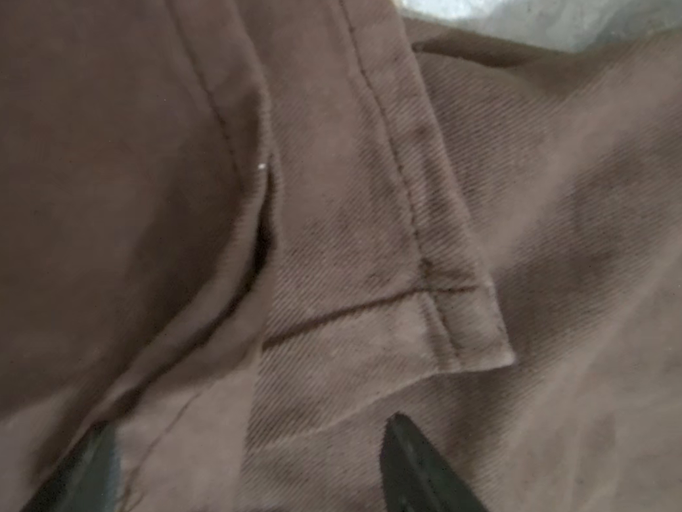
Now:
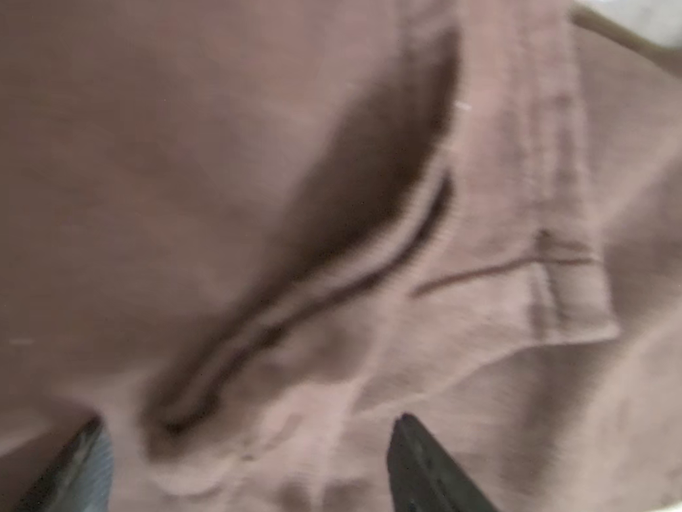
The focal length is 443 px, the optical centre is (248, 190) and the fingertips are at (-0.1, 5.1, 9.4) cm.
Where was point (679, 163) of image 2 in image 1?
[585, 173]
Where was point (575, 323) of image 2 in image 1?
[469, 351]
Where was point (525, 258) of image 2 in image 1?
[412, 288]
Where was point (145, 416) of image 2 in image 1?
[33, 476]
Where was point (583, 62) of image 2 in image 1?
[435, 92]
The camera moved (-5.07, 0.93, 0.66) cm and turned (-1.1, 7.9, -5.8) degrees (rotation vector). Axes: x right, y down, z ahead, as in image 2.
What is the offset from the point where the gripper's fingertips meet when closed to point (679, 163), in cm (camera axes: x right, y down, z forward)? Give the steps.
Match in image 1: (585, 173)
Lens distortion: small
Without the rotation = (585, 173) rotated by (1.1, -7.9, 5.8) degrees = (498, 195)
Parallax in x = 498 − 679 = -181 px
Pixels from centre = 498 − 248 = 250 px
Depth = (focal length × move right − pixels from centre × move ahead) ÷ parallax = (443 × (-5.07) − 250 × 0.66) ÷ (-181) = (-2246.01 − 165) ÷ (-181) = -2411.01 ÷ (-181) = 13.3 cm
Right of the camera = (x − centre x) × depth ÷ focal length = (679 − 248) × 13.3 ÷ 443 = 12.9 cm
Down from the camera = (y − centre y) × depth ÷ focal length = (163 − 190) × 13.3 ÷ 443 = -0.8 cm
Offset = (right, down, depth) − fingertips = (12.9, -0.8, 13.3) − (-0.1, 5.1, 9.4) = (13.0, -5.9, 3.9) cm
Would the fingertips close on that exact spot? no
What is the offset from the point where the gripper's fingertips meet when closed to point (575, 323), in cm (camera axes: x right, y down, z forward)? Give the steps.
Match in image 1: (469, 351)
Lens distortion: small
Without the rotation = (469, 351) rotated by (1.1, -7.9, 5.8) degrees = (381, 350)
Parallax in x = 381 − 575 = -194 px
Pixels from centre = 381 − 248 = 133 px
Depth = (focal length × move right − pixels from centre × move ahead) ÷ parallax = (443 × (-5.07) − 133 × 0.66) ÷ (-194) = (-2246.01 − 87.78) ÷ (-194) = -2333.79 ÷ (-194) = 12.0 cm
Right of the camera ≈ 8.9 cm
Down from the camera ≈ 3.4 cm
Offset = (right, down, depth) − fingertips = (8.9, 3.4, 12.0) − (-0.1, 5.1, 9.4) = (9.0, -1.7, 2.6) cm
Would the fingertips close on that exact spot? no
